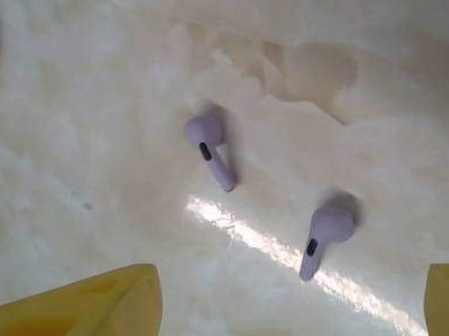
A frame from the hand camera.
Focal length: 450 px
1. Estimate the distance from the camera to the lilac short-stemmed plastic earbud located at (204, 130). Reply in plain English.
By my estimate, the lilac short-stemmed plastic earbud located at (204, 130) is 0.185 metres from the camera.
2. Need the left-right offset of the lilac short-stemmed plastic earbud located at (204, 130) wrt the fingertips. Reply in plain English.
Measured sideways from the fingers, the position of the lilac short-stemmed plastic earbud located at (204, 130) is 0.035 metres left.
